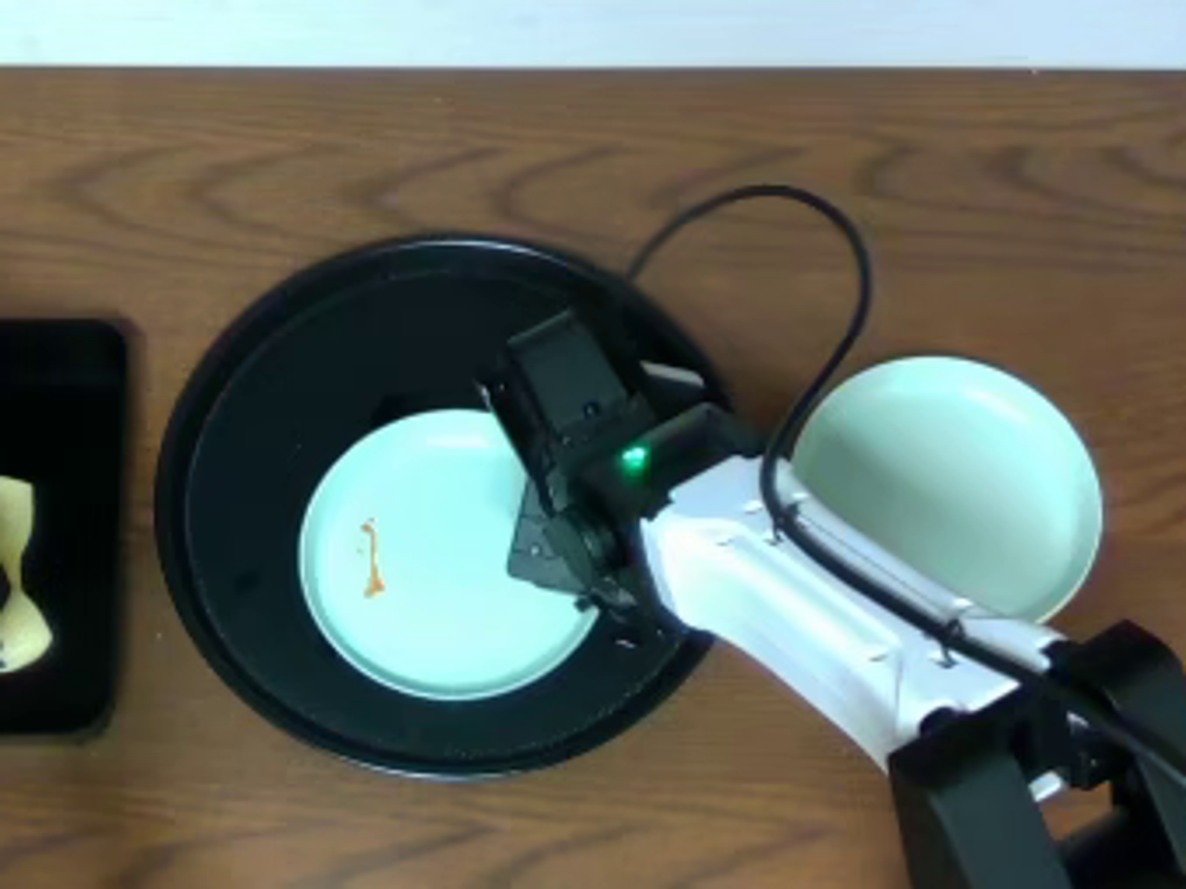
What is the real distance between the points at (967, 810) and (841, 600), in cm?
10.6
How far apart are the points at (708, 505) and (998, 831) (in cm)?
19.3
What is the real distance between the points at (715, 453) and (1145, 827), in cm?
22.3
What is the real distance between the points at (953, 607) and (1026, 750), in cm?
5.5
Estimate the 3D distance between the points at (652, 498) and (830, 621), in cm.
11.1
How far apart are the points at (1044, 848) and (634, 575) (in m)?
0.230
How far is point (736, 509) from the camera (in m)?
0.618
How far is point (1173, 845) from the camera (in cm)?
49.1
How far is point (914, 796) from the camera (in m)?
0.486
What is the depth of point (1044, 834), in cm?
48.1
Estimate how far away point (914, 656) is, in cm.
52.5
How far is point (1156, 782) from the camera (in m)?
0.488
